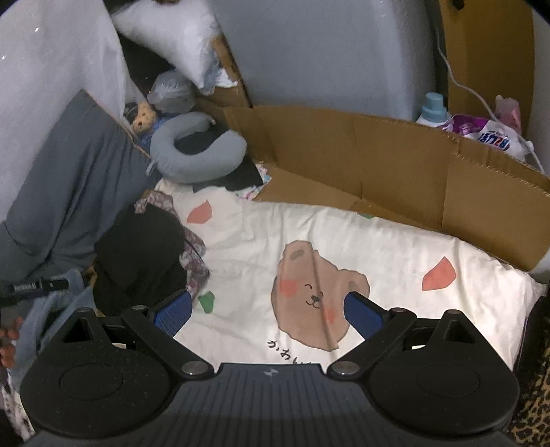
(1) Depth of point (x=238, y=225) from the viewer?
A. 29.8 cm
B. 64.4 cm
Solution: B.
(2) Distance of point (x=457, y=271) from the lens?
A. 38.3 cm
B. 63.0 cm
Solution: A.
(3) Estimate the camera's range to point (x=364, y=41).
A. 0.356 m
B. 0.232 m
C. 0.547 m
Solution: A.
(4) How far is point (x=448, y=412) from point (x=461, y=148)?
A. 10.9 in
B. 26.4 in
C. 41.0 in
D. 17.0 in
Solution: D.
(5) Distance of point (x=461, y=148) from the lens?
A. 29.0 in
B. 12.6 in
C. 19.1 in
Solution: B.
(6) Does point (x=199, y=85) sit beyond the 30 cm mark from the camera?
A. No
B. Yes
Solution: B.
